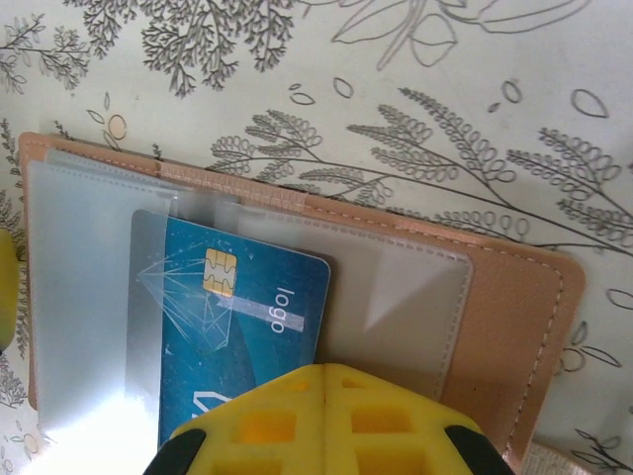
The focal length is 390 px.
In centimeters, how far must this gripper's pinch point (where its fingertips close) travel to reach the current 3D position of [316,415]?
2.6

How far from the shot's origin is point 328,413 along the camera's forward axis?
68mm

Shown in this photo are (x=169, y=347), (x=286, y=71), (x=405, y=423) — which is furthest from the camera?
(x=169, y=347)

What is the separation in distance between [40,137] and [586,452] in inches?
6.96

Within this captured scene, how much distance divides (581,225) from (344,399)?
56 mm

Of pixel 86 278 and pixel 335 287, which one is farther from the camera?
pixel 86 278

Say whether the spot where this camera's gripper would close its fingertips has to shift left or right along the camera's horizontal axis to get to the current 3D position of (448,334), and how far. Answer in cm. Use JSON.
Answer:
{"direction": "right", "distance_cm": 2.8}

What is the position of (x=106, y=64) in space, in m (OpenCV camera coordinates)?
(-0.063, -0.051, 0.113)

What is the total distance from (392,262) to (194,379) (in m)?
0.067

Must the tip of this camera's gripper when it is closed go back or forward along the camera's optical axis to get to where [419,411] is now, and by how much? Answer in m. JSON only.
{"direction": "back", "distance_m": 0.025}

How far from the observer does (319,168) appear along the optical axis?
9.2 centimetres

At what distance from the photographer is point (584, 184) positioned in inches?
2.82

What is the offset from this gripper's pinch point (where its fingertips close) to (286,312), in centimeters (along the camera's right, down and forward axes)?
(-0.9, -1.7, 0.2)

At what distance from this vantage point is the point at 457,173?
0.080 m

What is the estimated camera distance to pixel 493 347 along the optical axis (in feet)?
0.271

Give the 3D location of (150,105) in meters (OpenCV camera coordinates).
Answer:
(-0.048, -0.037, 0.109)

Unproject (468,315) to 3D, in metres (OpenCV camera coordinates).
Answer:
(0.032, 0.017, 0.084)

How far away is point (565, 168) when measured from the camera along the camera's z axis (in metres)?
0.072

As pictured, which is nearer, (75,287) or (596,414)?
(596,414)

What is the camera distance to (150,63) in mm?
107

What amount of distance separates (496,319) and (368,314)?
2.8 centimetres

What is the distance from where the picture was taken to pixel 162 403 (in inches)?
4.62

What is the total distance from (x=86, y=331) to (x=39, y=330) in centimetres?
2.5

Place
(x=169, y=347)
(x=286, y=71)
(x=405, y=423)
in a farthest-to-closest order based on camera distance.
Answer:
(x=169, y=347), (x=286, y=71), (x=405, y=423)

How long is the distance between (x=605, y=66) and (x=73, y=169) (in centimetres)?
13.7

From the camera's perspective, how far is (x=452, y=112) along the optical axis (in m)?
0.079

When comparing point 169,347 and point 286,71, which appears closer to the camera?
point 286,71
